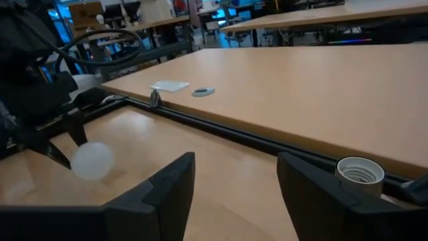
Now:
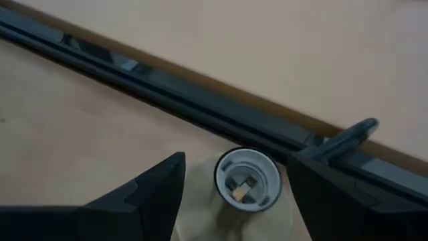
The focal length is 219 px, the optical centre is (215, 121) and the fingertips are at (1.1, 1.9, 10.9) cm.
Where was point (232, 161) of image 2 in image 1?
[346, 165]
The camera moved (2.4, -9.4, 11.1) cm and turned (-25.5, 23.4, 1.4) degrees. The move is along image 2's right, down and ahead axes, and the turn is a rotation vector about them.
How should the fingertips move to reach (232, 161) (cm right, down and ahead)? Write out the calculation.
In image 1: (346, 165)
Lens distortion: small
Without the rotation = (346, 165) rotated by (25.5, -23.4, -1.4) degrees = (243, 63)
Shift in y = 63 - 161 = -98 px
Pixels from centre = 63 - 121 = -58 px
Depth = (focal length * move down - pixels from centre * move ahead) / shift = (219 * (-9.4) - (-58) * 11.1) / (-98) = (-2058.6 - (-643.8)) / (-98) = -1414.8 / (-98) = 14.4 cm
Right of the camera = (x - centre x) * depth / focal length = (232 - 215) * 14.4 / 219 = 1.1 cm
Down from the camera = (y - centre y) * depth / focal length = (161 - 121) * 14.4 / 219 = 2.6 cm
From the fingertips = (right, down, depth) - fingertips = (1.1, 2.6, 14.4) - (1.1, 1.9, 10.9) = (0.0, 0.7, 3.5) cm
Would the fingertips close on that exact spot? no
